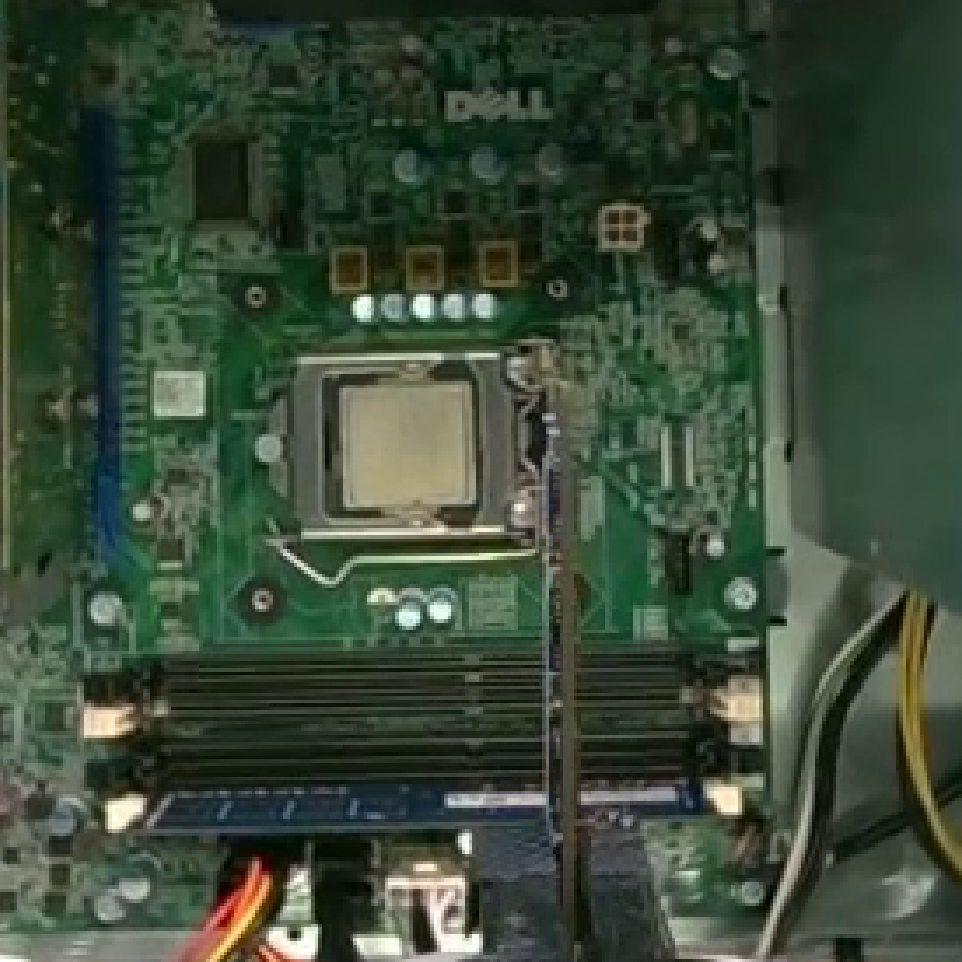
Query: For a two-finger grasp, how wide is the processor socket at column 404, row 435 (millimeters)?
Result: 56 mm
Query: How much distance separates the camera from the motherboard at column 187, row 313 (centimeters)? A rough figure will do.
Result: 35 cm
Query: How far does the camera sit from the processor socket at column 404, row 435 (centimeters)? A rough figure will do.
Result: 34 cm
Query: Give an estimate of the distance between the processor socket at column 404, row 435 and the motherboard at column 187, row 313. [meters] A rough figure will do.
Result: 0.06 m
